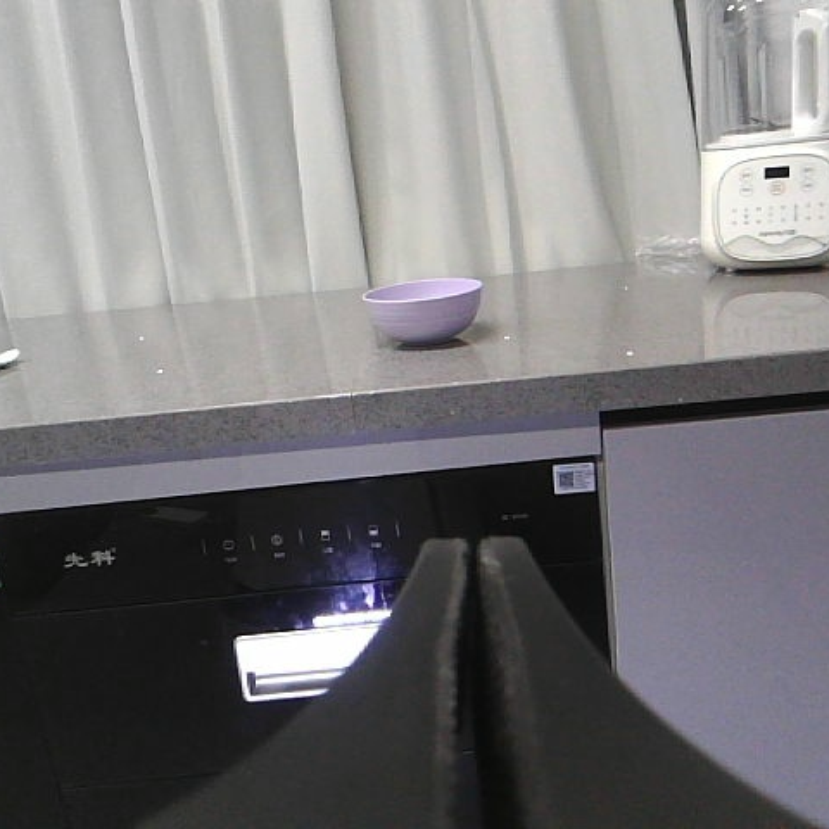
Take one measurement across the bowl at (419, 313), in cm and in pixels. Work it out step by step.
Actual size: about 11.9 cm
Edge pixels: (370, 320), (478, 306)
Size in the image = sqrt((478 - 370)^2 + (320 - 306)^2) = 109 px
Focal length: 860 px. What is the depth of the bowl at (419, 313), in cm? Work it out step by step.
Depth = focal length * actual size / size in the image = 860 * 11.9 / 109 = 93.9 cm
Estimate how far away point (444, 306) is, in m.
0.923
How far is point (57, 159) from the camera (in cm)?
135.8
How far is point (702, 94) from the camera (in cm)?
130.7
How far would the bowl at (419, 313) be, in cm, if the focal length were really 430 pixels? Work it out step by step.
Depth = focal length * actual size / size in the image = 430 * 11.9 / 109 = 46.9 cm
